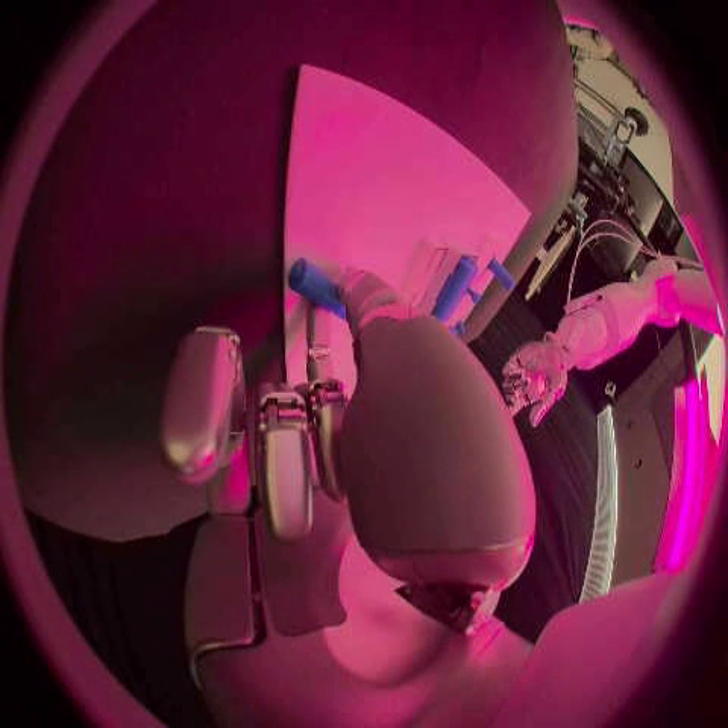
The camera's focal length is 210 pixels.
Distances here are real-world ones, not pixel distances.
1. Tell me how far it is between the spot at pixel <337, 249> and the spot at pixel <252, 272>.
Looks like 5.0 centimetres.
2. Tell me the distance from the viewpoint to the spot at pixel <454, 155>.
It's 10.8 centimetres away.
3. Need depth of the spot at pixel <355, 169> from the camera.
8.7 centimetres.
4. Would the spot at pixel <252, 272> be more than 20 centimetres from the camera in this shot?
no
